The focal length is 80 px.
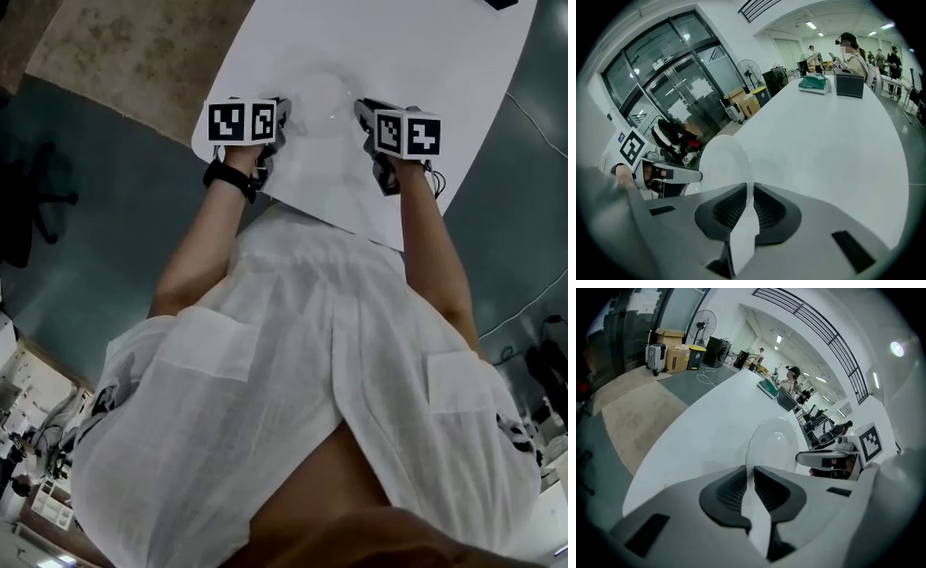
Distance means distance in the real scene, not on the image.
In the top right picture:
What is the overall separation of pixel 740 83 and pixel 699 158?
9.055 ft

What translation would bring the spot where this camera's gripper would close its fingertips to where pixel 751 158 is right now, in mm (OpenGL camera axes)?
(4, 4, -145)

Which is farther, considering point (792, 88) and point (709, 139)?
point (709, 139)

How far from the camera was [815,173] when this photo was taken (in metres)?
0.137

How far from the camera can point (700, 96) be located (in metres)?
1.947

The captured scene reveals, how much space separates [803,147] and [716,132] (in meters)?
2.722

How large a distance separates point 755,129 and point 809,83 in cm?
37.6

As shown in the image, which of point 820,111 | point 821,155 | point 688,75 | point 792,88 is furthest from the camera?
point 688,75

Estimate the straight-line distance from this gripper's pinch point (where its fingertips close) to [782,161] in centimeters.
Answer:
12.1

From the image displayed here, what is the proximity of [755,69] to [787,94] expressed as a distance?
9.077 feet

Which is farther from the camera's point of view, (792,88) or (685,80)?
(685,80)

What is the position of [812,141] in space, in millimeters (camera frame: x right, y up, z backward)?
(158, 3, -188)

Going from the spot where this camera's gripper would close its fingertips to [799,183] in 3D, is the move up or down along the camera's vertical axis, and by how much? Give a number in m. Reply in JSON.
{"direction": "down", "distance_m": 0.029}

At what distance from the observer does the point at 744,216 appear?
14.3 cm

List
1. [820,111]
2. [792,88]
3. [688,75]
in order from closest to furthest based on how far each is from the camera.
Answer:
[820,111] → [792,88] → [688,75]

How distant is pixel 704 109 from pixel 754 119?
238.0 cm

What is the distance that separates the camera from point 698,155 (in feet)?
6.999

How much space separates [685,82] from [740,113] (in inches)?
70.87

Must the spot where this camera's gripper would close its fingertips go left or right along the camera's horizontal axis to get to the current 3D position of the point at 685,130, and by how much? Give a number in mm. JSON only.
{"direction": "left", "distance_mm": 1581}

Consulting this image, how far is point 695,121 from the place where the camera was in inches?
81.84

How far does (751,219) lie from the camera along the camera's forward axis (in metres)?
0.134

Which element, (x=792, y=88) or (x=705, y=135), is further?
(x=705, y=135)

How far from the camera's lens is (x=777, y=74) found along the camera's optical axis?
6.675ft

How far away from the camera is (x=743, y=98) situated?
2078 mm

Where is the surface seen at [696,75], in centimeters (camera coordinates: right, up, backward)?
(-153.2, 188.1, -165.6)

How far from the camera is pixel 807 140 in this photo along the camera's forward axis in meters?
0.195

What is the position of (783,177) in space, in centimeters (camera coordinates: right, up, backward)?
(7.1, -7.8, -16.6)
